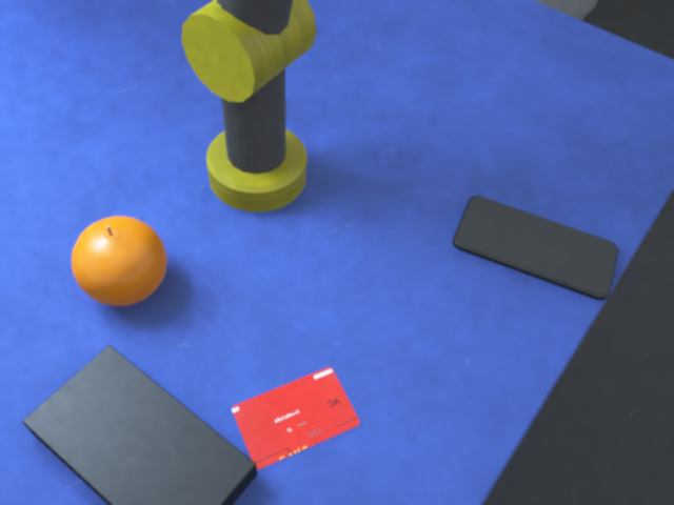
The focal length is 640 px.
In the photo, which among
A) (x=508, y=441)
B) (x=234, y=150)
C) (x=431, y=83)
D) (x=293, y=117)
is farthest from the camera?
(x=431, y=83)

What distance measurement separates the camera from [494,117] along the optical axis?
721 millimetres

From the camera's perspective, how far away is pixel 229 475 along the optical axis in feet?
1.431

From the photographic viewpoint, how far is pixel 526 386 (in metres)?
0.518

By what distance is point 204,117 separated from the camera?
69.2 centimetres

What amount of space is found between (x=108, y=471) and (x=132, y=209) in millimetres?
260

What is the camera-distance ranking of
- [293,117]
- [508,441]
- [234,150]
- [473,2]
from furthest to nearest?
[473,2] → [293,117] → [234,150] → [508,441]

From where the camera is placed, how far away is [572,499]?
42.59 inches

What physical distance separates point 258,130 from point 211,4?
0.113 m

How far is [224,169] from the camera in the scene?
1.960 feet

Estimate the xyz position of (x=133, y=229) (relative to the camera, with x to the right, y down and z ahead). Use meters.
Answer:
(-0.162, -0.018, 0.508)

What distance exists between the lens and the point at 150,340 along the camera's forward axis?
0.523m

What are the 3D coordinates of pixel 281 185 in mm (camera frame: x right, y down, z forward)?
(-51, -62, 593)

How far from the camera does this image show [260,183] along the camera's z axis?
1.935 feet

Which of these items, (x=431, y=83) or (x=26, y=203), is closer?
(x=26, y=203)

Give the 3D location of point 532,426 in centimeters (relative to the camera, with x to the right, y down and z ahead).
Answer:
(35.4, 31.6, 115.7)

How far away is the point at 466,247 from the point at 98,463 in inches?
14.04

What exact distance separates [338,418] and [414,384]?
68mm

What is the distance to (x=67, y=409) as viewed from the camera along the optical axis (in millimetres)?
457

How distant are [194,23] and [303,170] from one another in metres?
0.179

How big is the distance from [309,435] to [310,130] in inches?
13.38

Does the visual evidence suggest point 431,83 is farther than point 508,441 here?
Yes

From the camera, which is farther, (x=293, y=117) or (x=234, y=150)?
(x=293, y=117)
